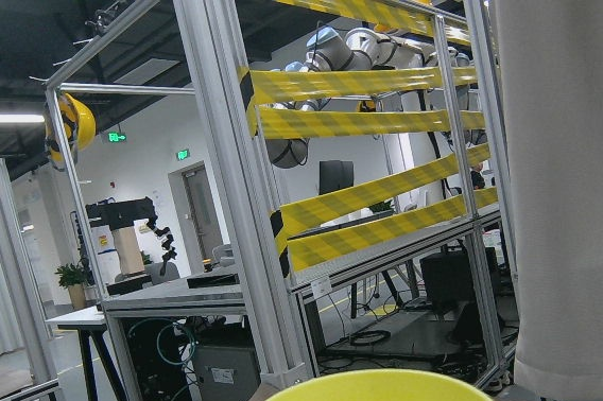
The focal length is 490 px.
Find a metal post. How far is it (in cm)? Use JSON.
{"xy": [208, 23], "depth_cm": 44.0}
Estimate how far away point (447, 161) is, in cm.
218.6
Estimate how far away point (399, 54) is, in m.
2.07
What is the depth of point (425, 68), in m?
2.08
